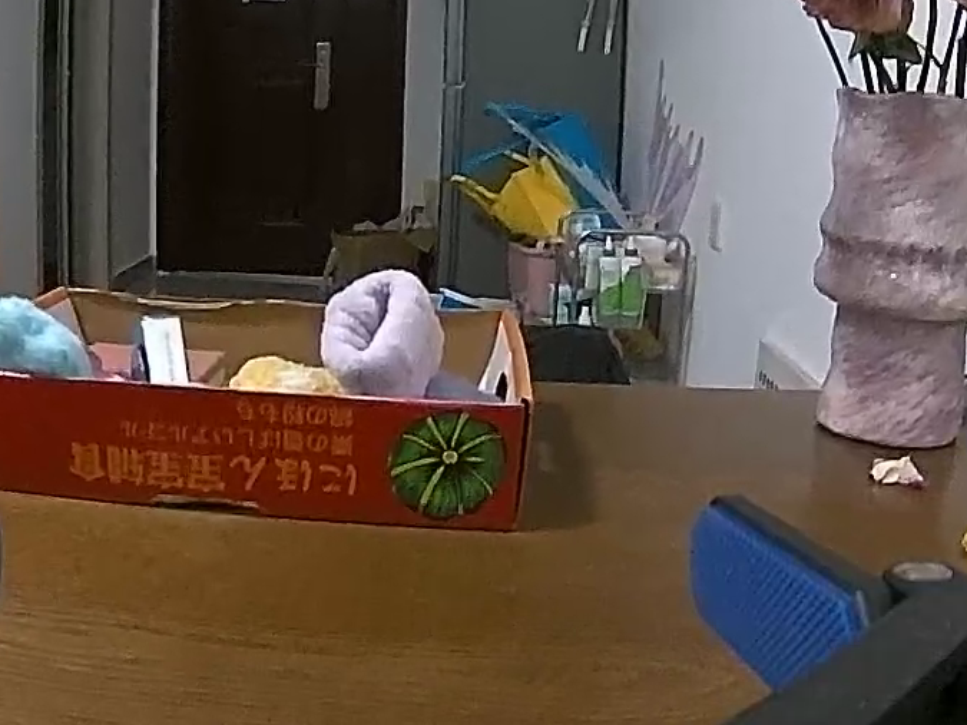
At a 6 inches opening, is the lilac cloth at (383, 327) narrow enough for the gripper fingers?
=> Yes
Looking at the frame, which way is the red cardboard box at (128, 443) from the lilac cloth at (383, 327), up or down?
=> down
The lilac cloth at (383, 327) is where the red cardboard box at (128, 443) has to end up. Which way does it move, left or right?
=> right
